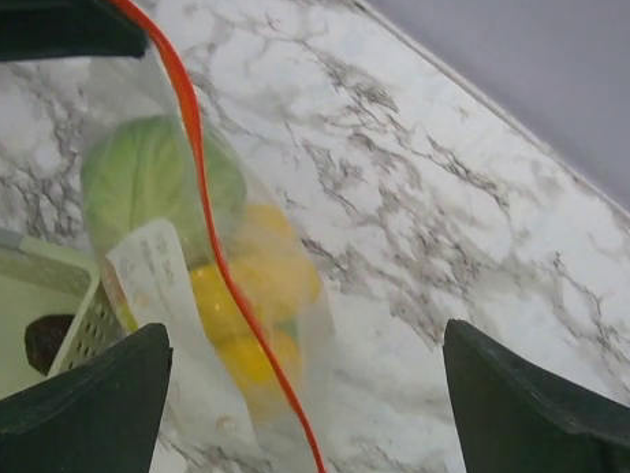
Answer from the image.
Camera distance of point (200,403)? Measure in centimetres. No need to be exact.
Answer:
27 centimetres
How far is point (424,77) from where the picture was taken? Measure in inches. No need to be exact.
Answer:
22 inches
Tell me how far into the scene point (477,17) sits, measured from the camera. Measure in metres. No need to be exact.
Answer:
0.51 metres
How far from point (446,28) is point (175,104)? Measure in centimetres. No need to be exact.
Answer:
36 centimetres
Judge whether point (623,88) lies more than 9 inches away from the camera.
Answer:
Yes
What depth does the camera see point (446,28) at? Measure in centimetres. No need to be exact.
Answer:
55 centimetres
